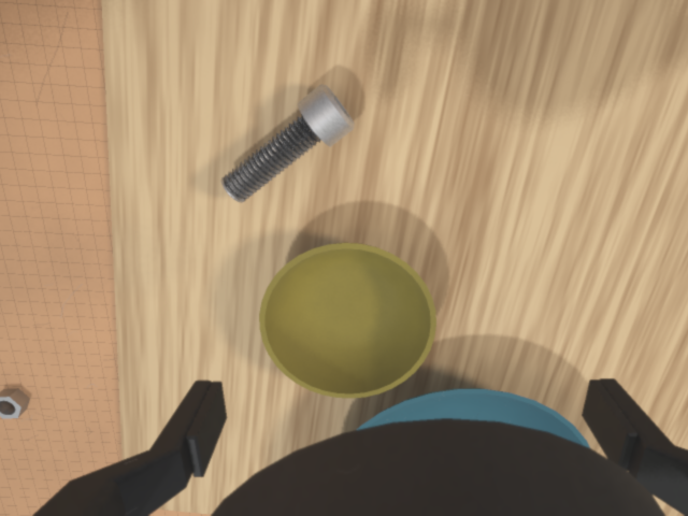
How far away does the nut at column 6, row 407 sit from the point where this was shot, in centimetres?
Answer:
approx. 30.7 centimetres
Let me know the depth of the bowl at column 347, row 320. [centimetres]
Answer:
approx. 27.1 centimetres
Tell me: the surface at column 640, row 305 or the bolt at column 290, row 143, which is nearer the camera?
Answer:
the bolt at column 290, row 143
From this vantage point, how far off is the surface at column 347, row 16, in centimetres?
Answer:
approx. 21.6 centimetres
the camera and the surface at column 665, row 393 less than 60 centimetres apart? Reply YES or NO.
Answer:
YES
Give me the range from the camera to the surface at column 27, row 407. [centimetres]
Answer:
approx. 31.1 centimetres
